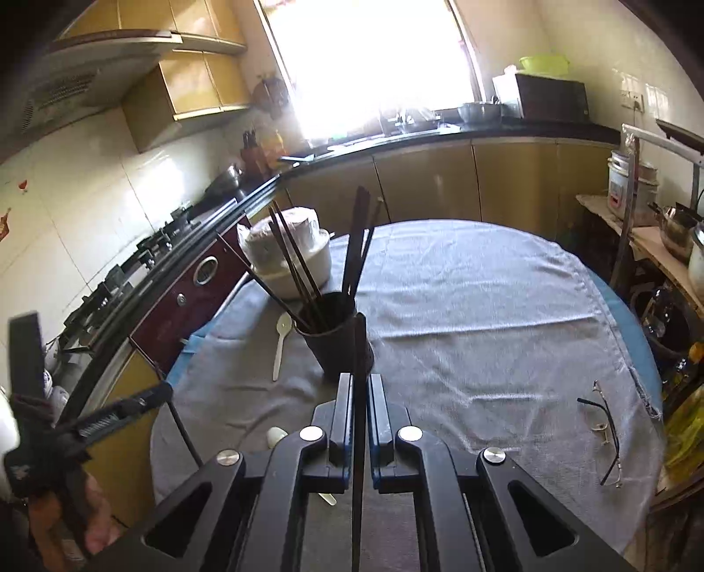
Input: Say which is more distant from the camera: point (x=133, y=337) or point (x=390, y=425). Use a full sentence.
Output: Of point (x=133, y=337) and point (x=390, y=425), the more distant from the viewpoint is point (x=133, y=337).
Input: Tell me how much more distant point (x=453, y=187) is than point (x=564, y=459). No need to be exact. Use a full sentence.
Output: In this image, point (x=453, y=187) is behind point (x=564, y=459) by roughly 839 millimetres.
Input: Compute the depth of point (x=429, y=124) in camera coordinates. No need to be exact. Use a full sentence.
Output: From the lens, point (x=429, y=124) is about 1042 millimetres away.
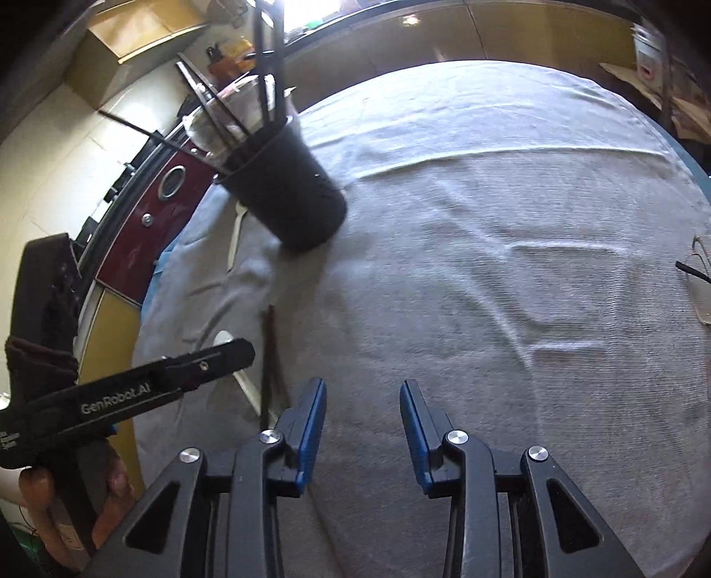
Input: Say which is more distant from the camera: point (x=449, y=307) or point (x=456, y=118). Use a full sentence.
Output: Of point (x=449, y=307) and point (x=456, y=118), the more distant from the viewpoint is point (x=456, y=118).
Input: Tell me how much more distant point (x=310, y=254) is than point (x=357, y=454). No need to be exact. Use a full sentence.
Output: In this image, point (x=310, y=254) is behind point (x=357, y=454) by roughly 90 millimetres.
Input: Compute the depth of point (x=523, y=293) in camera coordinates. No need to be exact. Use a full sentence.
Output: From the lens, point (x=523, y=293) is about 141 millimetres away.
